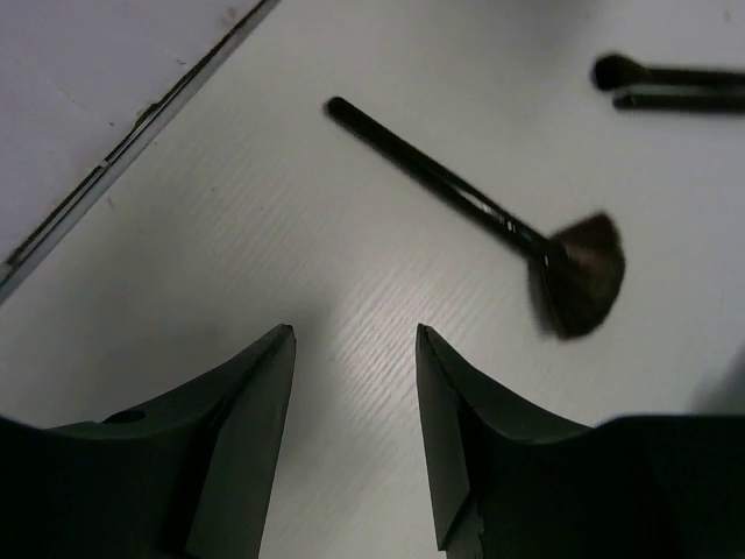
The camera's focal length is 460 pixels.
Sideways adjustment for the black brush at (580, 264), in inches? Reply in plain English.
Just about 4.7 inches to the right.
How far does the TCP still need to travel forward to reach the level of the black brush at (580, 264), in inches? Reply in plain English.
Close to 3.4 inches.
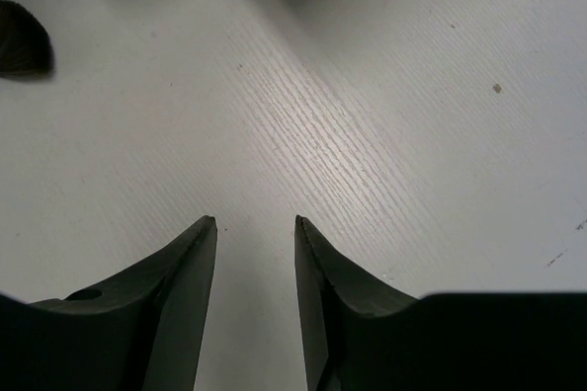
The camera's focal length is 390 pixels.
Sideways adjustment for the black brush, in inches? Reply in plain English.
Just about 7.1 inches to the left.
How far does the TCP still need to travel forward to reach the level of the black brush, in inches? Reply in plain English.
Close to 6.6 inches.
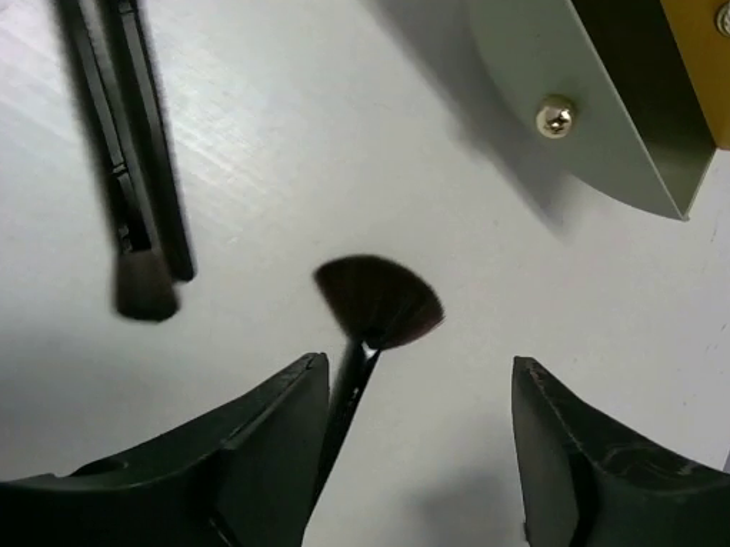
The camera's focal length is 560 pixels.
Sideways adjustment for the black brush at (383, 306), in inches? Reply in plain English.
Just about 1.0 inches to the left.
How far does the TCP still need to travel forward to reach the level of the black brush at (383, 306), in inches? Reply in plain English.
Close to 4.6 inches.
